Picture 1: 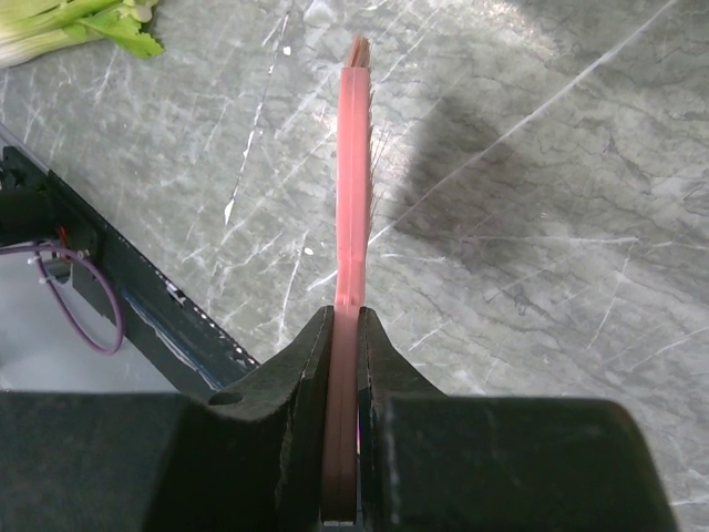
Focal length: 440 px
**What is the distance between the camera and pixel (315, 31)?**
283 mm.

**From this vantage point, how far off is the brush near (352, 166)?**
141 mm.

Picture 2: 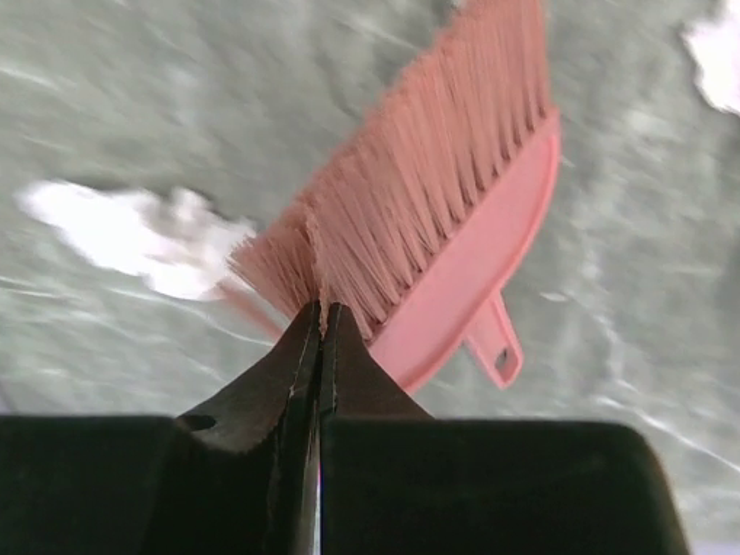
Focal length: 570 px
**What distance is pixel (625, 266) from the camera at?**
256 mm.

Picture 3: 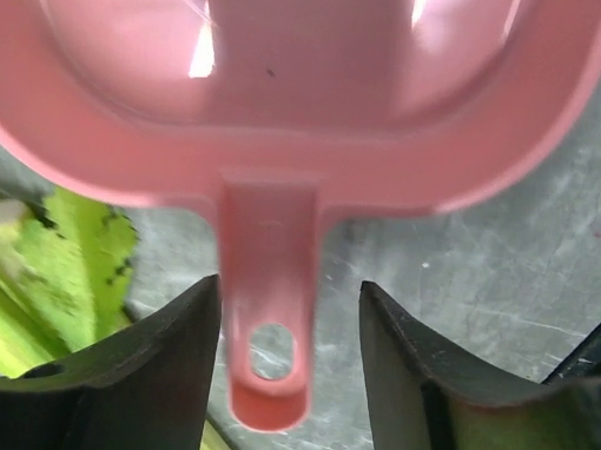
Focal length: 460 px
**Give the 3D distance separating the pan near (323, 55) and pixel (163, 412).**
94 mm.

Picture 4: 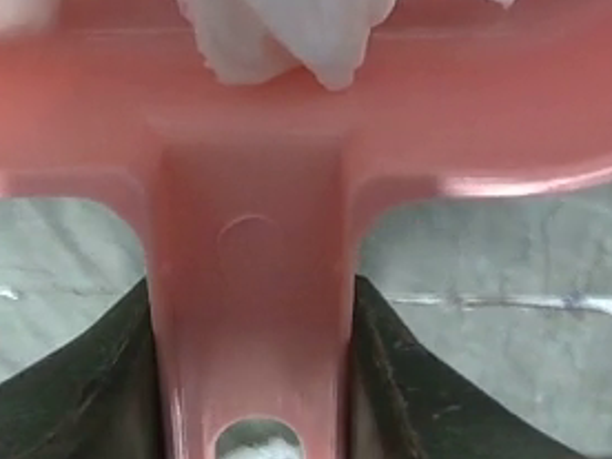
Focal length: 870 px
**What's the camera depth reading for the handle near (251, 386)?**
124 mm.

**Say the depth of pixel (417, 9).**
120 mm.

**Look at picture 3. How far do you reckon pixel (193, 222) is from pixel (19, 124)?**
60 mm.

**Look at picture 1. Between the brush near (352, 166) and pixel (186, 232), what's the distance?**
312 mm.

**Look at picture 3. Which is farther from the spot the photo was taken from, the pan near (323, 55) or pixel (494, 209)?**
Pixel (494, 209).

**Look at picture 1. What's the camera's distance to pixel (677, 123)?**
201 mm.

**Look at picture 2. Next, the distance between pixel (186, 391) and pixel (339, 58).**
192 mm.

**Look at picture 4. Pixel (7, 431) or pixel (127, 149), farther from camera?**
Pixel (127, 149).

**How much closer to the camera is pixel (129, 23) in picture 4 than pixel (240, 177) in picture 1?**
231 mm.

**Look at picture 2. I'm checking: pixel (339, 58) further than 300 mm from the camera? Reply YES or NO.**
NO.

